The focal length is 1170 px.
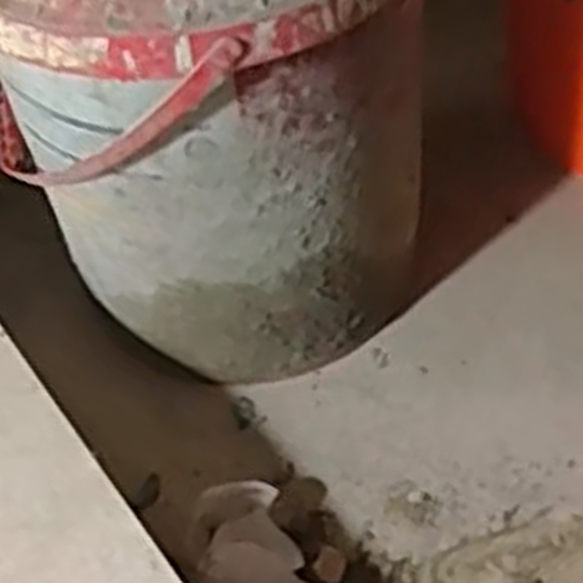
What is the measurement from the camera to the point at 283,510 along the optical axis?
79.5cm

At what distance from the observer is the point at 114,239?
0.793 metres

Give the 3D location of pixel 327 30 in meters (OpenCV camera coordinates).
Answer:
(0.020, -0.141, 0.635)

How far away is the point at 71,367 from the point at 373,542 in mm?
285

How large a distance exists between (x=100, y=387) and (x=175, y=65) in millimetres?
344

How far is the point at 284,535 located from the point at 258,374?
0.485 feet

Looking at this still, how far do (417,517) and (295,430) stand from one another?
0.114 m

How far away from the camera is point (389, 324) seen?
2.985 ft

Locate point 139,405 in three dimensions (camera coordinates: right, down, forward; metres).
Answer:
(-0.114, 0.086, 0.882)

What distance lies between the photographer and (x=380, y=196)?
0.803 metres

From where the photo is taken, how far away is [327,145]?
0.724 metres

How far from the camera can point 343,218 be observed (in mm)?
777

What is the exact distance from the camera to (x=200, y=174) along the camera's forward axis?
711 mm

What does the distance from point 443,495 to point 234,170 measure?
0.893ft

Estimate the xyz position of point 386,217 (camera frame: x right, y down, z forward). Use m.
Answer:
(0.068, -0.053, 0.833)

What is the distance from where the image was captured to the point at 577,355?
871 mm

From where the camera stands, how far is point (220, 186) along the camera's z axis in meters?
0.720
